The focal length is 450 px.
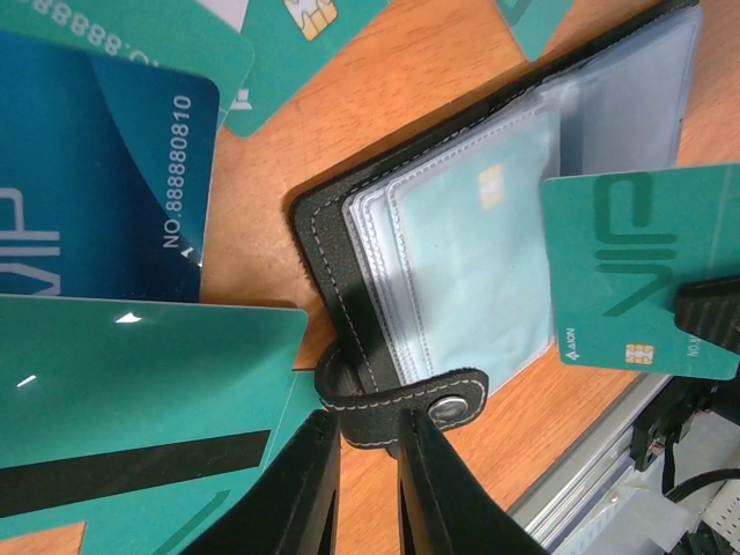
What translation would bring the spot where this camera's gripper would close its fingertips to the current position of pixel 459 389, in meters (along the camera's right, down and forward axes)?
(0.021, -0.007, 0.009)

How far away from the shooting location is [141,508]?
0.348ft

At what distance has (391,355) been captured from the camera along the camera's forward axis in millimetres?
125

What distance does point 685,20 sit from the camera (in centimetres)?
13.6

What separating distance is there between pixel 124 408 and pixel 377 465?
93 mm

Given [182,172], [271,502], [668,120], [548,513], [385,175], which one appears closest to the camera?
[271,502]

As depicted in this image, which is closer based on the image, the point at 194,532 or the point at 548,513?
the point at 194,532

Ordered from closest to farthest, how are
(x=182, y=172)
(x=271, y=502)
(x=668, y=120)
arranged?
1. (x=271, y=502)
2. (x=182, y=172)
3. (x=668, y=120)

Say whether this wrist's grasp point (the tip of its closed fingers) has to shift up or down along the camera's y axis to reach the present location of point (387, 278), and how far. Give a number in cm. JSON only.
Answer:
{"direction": "up", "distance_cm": 3.3}

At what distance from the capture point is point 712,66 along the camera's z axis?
180mm

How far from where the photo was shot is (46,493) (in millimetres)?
90

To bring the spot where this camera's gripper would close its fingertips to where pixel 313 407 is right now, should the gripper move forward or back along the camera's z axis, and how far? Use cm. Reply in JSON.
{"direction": "forward", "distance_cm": 3.1}

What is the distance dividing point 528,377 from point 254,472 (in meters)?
0.126

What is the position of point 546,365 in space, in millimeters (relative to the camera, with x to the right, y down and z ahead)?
(81, 41, 202)

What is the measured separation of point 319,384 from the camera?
111 millimetres

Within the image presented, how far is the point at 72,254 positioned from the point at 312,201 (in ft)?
0.148

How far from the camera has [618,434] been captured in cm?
30.2

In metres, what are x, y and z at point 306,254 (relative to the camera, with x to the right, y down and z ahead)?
(-0.013, -0.004, 0.101)

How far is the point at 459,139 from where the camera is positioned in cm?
10.9

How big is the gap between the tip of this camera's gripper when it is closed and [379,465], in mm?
71

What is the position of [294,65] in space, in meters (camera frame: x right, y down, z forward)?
(-0.014, -0.040, 0.086)

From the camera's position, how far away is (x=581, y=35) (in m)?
0.129

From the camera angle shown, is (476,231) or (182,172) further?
(476,231)

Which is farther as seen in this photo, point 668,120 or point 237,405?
point 668,120

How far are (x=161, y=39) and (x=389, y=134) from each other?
0.051 metres

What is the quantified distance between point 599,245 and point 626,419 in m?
0.225

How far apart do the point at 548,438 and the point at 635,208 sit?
6.37 inches
